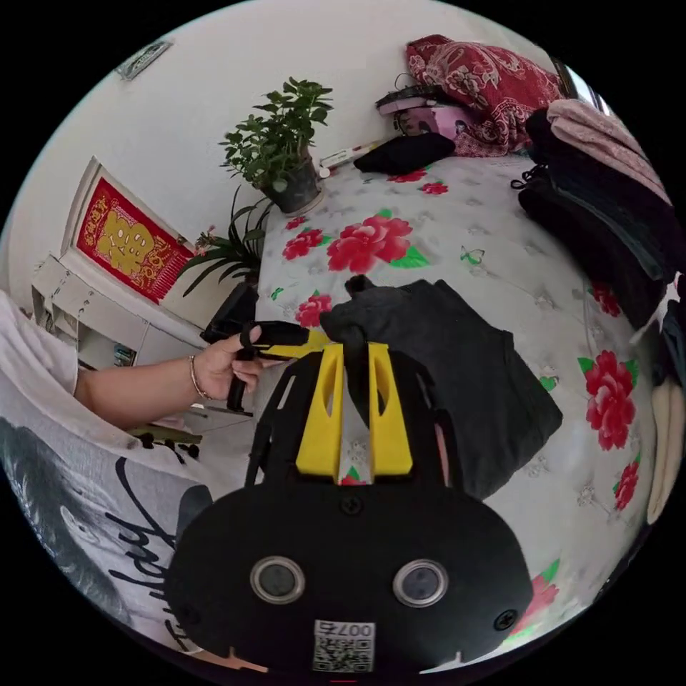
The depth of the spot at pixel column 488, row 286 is 0.245 m.
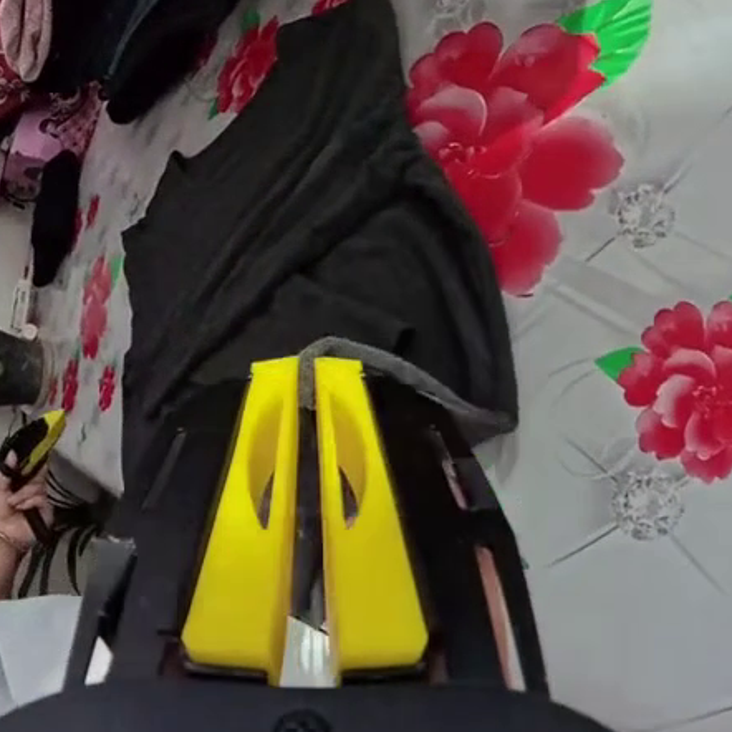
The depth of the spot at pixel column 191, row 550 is 0.068 m.
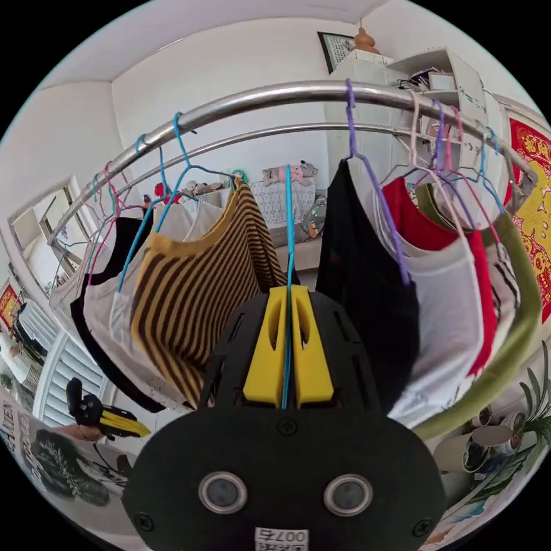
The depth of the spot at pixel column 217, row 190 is 1.810 m.
